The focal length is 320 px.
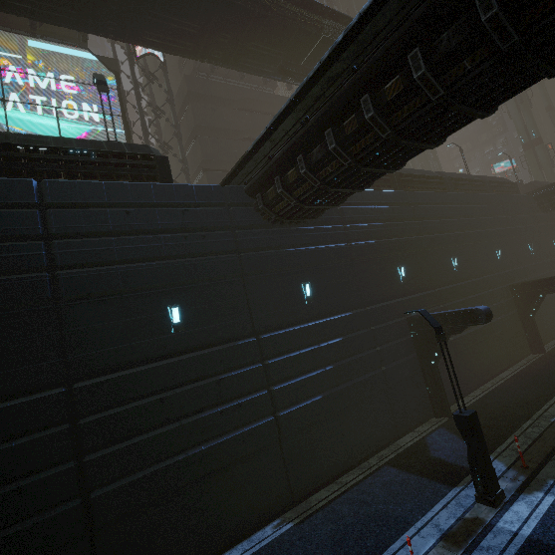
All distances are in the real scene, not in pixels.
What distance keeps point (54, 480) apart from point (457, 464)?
12.6 m

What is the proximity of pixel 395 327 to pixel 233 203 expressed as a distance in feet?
32.0

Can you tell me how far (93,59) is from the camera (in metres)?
21.4

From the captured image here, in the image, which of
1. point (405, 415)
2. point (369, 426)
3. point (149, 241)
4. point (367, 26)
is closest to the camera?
point (367, 26)

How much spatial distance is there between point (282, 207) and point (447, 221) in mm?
13988

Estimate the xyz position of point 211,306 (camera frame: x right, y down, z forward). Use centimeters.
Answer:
(-235, 102, 1116)

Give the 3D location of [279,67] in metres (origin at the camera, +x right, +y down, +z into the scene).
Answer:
(0.08, -14.22, 21.68)

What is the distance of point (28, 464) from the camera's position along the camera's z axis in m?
7.43

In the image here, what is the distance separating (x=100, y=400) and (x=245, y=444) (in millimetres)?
4799

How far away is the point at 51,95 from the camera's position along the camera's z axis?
63.7ft

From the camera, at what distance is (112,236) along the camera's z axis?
988cm

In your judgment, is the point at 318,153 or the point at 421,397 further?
the point at 421,397

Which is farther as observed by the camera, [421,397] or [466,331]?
[466,331]

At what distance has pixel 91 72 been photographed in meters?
21.1

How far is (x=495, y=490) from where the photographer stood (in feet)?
30.3

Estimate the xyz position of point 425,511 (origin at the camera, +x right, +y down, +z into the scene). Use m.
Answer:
(4.30, 6.82, 9.49)

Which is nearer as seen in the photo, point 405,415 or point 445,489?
point 445,489

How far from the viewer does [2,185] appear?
27.6 feet

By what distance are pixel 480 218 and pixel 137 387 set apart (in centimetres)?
2458

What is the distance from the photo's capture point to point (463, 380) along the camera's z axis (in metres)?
18.2

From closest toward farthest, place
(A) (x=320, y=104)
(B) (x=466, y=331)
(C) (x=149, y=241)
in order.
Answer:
(A) (x=320, y=104)
(C) (x=149, y=241)
(B) (x=466, y=331)

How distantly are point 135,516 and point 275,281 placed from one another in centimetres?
864

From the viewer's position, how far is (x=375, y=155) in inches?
355
